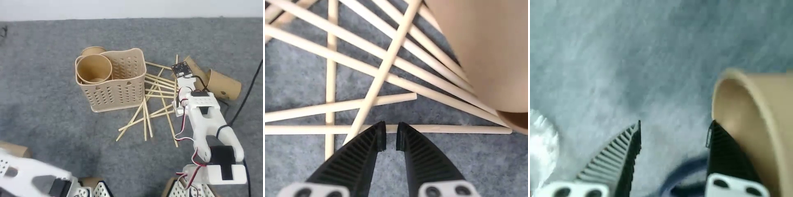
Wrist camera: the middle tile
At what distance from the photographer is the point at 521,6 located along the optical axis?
2.41 inches

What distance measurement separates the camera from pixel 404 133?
0.360 feet

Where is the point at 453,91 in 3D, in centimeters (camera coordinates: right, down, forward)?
(3.5, -0.5, 12.3)

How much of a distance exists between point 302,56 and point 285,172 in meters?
0.08

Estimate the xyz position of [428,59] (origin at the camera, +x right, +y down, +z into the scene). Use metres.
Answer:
(0.018, -0.025, 0.118)

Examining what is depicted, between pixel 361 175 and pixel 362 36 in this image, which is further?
pixel 362 36

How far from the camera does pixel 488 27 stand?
0.07m

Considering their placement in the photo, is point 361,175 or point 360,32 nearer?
point 361,175

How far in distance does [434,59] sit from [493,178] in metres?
0.10

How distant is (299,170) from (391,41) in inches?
4.30

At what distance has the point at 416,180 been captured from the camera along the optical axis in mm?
79

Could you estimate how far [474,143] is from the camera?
138mm

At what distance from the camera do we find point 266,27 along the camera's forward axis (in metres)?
0.10

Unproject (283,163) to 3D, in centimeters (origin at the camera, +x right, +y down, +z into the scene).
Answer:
(-8.1, 4.5, 12.8)

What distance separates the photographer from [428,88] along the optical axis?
0.413 feet

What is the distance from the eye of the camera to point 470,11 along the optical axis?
7.2 cm

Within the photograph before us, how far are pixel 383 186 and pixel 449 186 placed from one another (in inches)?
3.06

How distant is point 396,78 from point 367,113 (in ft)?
0.10

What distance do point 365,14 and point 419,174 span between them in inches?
3.62

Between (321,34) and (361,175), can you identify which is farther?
(321,34)

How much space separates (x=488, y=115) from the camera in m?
0.13
